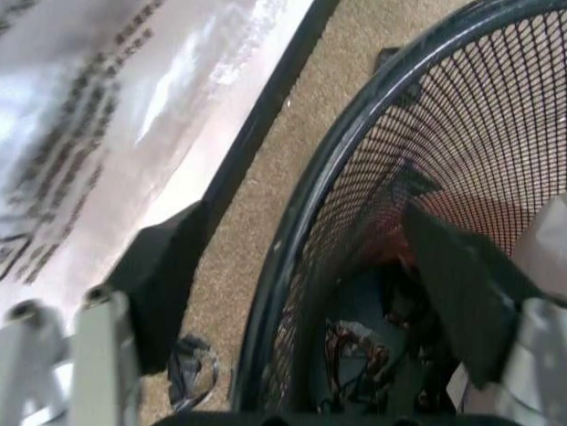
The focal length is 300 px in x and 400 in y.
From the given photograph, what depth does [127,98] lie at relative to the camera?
0.114 m

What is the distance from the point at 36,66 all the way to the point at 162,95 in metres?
0.046

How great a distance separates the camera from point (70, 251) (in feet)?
0.392

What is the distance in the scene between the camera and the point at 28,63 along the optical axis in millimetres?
85

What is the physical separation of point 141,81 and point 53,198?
46 millimetres

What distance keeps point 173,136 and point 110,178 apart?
3.3 centimetres

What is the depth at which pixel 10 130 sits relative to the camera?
3.41 inches

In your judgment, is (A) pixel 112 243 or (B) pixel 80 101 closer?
(B) pixel 80 101

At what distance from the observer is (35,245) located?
0.105 m

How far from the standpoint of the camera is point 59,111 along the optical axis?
96mm

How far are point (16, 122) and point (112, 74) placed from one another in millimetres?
31

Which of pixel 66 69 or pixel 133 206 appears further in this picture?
pixel 133 206

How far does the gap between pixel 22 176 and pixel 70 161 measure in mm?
14

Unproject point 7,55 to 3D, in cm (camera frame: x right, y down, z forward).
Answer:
(-7.7, -3.3, 8.1)

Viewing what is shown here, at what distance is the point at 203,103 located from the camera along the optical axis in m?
0.151

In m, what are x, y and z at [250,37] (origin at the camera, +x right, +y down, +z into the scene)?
(-0.018, -0.071, 0.160)

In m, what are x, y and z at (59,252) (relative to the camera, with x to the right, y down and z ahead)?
(-0.089, 0.012, 0.115)

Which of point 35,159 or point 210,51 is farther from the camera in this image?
point 210,51

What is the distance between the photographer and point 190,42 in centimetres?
12.8

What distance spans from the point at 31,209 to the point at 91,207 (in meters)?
0.022

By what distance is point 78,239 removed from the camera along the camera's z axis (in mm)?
120
